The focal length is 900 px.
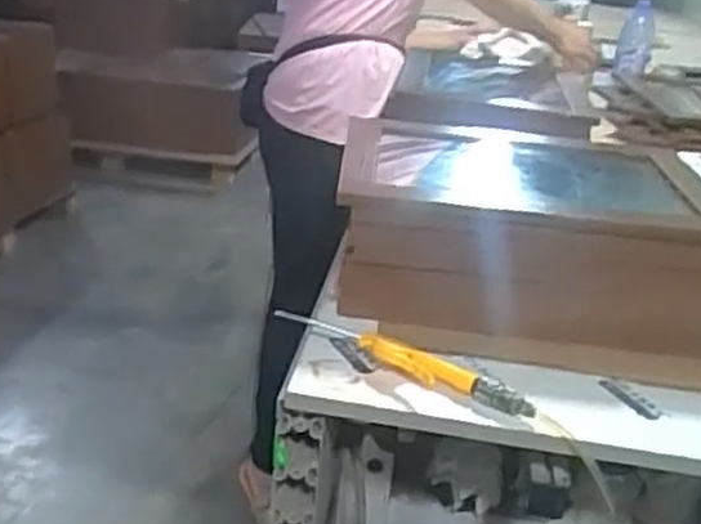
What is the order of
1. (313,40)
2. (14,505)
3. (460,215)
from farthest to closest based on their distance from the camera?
1. (14,505)
2. (313,40)
3. (460,215)

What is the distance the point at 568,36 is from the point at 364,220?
3.508 feet

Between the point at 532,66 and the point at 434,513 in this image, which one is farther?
the point at 532,66

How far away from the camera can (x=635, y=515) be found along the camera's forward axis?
1.250 metres

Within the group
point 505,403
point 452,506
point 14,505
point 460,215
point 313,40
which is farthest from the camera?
point 14,505

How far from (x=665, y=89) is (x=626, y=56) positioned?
12.8cm

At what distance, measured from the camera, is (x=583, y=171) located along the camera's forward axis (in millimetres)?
1179

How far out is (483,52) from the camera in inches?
77.38

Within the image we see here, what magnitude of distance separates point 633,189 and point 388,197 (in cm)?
38.5

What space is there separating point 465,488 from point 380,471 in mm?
123

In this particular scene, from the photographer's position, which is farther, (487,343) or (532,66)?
(532,66)

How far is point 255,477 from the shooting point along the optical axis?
2.067 metres

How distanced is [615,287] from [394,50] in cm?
100.3

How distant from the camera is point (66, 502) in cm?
217.0

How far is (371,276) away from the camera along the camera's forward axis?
1.056 metres

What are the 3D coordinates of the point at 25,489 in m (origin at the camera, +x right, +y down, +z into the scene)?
(-0.782, 0.549, 2.158)

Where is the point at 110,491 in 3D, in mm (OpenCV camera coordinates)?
(-598, 571, 2230)

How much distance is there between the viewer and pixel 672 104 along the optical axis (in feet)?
7.335

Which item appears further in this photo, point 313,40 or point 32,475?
point 32,475

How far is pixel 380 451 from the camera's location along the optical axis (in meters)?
1.255

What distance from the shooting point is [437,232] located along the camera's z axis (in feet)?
3.348

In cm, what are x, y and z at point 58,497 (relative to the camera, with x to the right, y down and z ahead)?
(-71.5, 57.8, 219.5)

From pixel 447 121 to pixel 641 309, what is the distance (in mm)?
414
